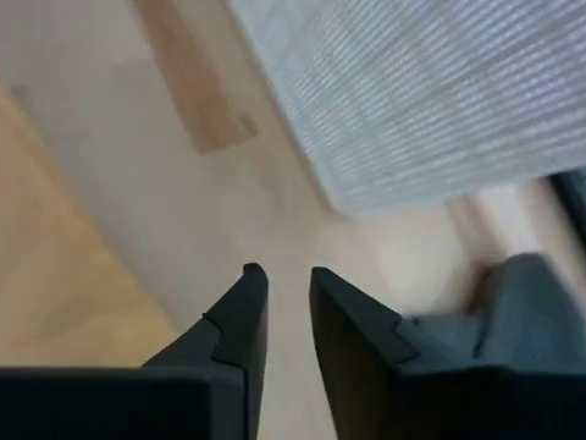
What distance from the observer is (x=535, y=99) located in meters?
0.148

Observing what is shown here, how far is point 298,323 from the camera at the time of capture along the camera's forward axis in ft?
0.834

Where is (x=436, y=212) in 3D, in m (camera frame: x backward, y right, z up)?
(-0.336, 0.117, 0.007)

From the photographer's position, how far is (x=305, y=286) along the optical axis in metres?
0.262

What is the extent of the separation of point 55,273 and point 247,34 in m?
0.201

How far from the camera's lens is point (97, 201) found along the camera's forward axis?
211 mm

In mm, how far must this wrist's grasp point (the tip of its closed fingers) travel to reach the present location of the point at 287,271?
150

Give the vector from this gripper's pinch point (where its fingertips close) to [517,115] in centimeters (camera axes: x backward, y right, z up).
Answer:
(-4.7, 8.2, 5.8)

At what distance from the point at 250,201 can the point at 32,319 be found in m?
0.138

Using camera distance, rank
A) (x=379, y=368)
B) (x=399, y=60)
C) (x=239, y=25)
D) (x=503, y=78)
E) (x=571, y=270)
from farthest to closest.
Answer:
(x=571, y=270)
(x=239, y=25)
(x=399, y=60)
(x=503, y=78)
(x=379, y=368)

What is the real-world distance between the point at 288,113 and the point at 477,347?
0.209 metres

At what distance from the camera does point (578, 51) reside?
0.433ft

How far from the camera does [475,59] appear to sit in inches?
6.26

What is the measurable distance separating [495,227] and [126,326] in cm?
31.7

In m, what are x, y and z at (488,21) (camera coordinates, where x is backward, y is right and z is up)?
(-0.149, 0.071, 0.072)

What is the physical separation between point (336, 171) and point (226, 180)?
7.2 cm

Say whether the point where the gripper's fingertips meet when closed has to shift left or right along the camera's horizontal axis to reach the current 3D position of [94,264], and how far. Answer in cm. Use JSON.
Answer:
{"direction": "left", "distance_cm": 10.8}

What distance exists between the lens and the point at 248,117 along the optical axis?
0.885 feet

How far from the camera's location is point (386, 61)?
0.193m

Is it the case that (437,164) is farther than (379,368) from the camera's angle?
Yes

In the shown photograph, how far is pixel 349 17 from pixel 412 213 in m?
0.168

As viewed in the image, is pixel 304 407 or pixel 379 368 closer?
pixel 379 368

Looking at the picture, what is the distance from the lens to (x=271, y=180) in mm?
268

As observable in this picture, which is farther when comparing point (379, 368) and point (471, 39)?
point (471, 39)

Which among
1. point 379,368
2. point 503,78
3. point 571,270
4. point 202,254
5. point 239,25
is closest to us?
point 379,368

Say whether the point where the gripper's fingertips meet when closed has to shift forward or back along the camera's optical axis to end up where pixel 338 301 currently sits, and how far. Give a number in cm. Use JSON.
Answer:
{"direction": "back", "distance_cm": 2.6}

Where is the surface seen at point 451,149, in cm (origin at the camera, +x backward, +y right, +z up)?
(-18.7, 7.2, 3.2)
